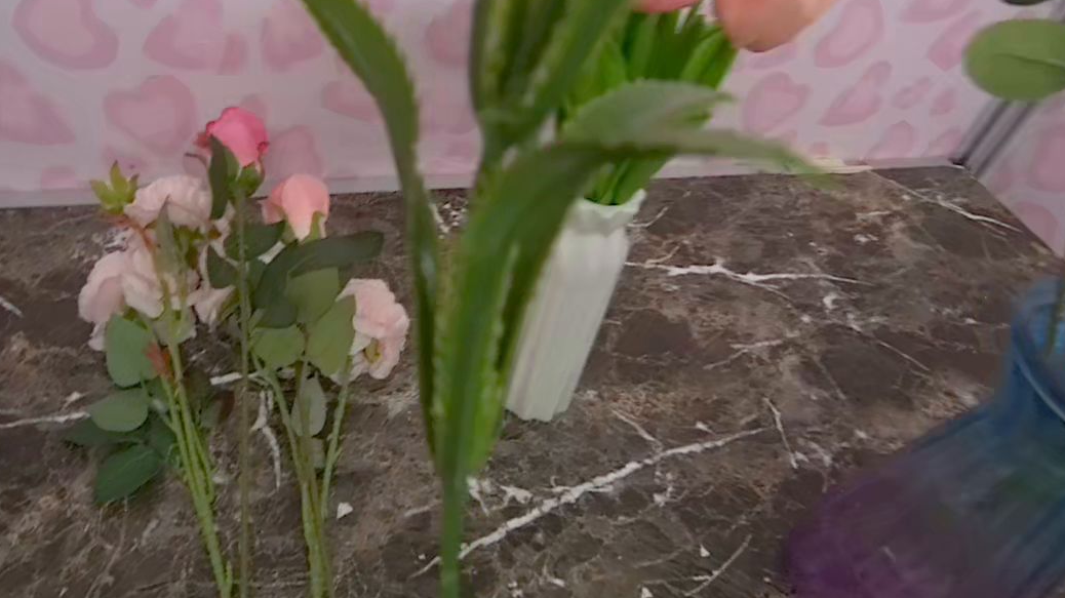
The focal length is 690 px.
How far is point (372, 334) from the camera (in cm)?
47.6
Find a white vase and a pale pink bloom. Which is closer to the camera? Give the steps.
White vase: pixel (588, 252), depth ~ 38.4 cm
Pale pink bloom: pixel (377, 312), depth ~ 48.6 cm
Compare the depths: 38.4 < 48.6
Closer: white vase
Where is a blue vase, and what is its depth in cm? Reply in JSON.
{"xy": [937, 548], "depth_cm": 33.8}
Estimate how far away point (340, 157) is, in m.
0.657
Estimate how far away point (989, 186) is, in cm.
81.9
